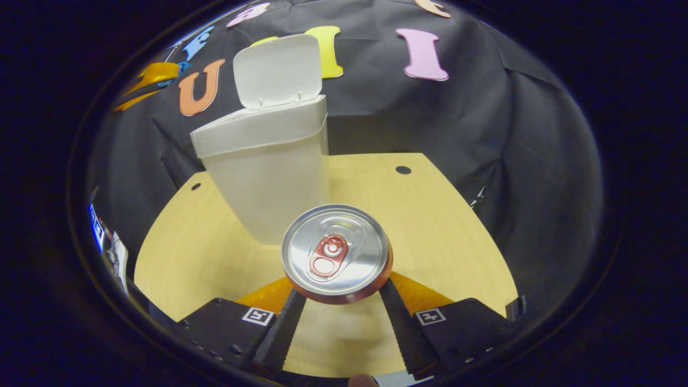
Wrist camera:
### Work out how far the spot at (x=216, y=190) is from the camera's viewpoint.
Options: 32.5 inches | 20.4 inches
20.4 inches

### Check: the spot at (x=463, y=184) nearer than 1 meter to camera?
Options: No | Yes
Yes

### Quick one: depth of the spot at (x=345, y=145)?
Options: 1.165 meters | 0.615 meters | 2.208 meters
0.615 meters

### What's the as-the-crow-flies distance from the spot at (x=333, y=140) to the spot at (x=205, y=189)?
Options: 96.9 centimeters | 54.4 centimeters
54.4 centimeters

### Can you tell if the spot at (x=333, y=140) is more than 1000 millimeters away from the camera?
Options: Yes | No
No

